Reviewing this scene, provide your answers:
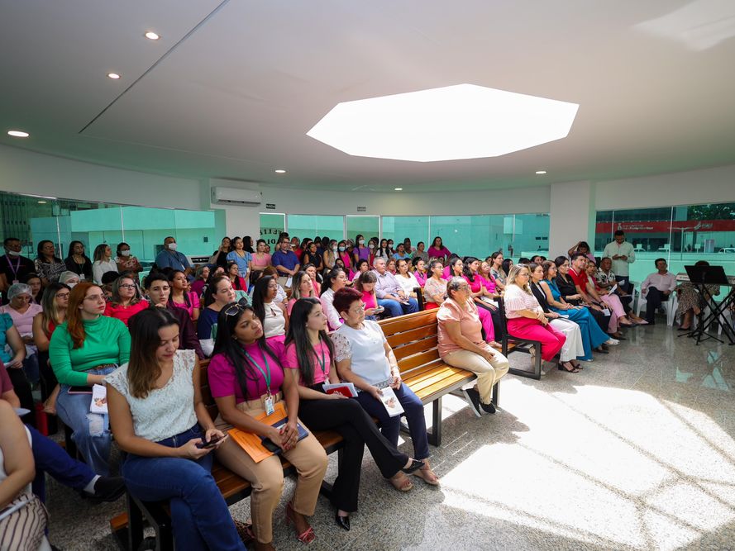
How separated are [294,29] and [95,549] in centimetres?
338

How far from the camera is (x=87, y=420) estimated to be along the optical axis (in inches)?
96.5

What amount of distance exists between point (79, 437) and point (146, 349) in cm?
105

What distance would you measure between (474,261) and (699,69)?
3831 millimetres

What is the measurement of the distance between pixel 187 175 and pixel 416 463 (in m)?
8.70

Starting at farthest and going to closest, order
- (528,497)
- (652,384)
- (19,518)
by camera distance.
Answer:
1. (652,384)
2. (528,497)
3. (19,518)

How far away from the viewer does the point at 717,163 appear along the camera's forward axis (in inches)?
308

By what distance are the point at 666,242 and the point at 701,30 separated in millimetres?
8234

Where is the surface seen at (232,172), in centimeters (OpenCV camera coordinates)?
(-292, -224, 866)

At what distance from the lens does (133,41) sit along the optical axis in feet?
9.88

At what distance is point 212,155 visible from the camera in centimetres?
695

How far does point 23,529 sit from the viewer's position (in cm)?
158

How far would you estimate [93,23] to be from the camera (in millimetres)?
2751

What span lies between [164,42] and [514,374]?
4719 millimetres

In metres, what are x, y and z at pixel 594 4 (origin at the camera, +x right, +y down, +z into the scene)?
(1.43, -1.70, 2.47)

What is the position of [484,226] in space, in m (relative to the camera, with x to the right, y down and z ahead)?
(3.82, -1.59, 12.92)

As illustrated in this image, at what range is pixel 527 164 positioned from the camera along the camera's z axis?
25.6 feet

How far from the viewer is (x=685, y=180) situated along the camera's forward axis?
8736 mm

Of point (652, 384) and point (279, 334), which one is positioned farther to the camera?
point (652, 384)

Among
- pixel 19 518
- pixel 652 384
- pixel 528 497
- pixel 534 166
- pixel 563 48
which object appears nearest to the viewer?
pixel 19 518

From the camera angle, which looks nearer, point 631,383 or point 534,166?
point 631,383

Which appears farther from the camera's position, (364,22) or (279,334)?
(279,334)

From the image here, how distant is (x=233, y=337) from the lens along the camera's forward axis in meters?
2.21
